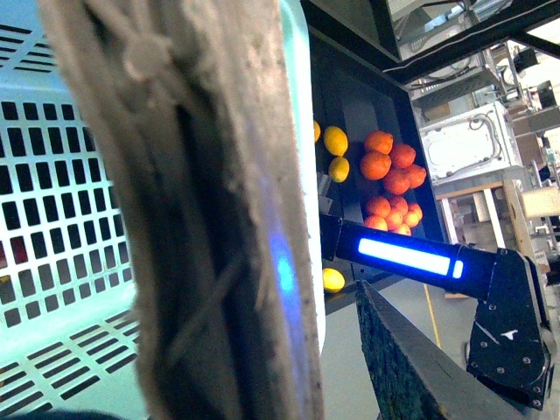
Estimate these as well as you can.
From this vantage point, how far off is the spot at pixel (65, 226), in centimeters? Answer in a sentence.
The scene depth at the spot at pixel (65, 226) is 30.1 cm.
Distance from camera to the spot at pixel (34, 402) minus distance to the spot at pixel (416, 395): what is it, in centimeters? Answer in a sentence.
The spot at pixel (34, 402) sits deeper in the scene than the spot at pixel (416, 395), by 16.1 cm.
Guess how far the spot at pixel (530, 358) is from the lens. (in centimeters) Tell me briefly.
The spot at pixel (530, 358) sits 28.2 cm from the camera.
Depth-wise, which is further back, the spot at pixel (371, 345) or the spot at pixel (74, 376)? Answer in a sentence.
Looking at the spot at pixel (371, 345) and the spot at pixel (74, 376), the one further back is the spot at pixel (74, 376).
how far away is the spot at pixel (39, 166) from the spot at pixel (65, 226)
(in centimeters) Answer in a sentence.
The vector from the spot at pixel (65, 226) to the spot at pixel (39, 166) has a length of 5.3 cm.
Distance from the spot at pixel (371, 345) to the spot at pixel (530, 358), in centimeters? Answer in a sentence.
The vector from the spot at pixel (530, 358) to the spot at pixel (371, 345) has a length of 27.6 cm.
